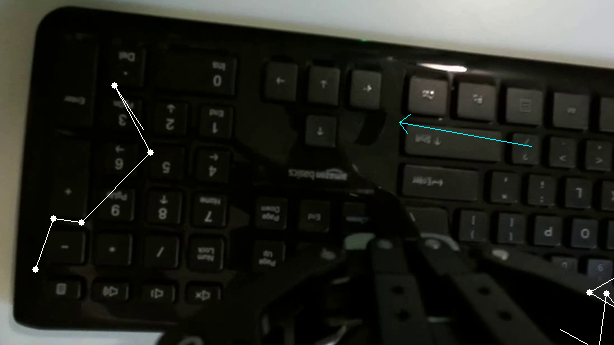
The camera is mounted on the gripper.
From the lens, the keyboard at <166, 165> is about 17.4 cm away.
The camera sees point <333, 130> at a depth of 18.1 cm.
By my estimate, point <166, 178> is 17.3 cm from the camera.
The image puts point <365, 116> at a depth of 18.5 cm.
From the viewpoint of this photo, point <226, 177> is 17.6 cm away.
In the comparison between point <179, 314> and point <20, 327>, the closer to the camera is point <179, 314>.
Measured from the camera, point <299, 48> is 18.5 cm away.
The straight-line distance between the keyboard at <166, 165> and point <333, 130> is 7.3 cm.
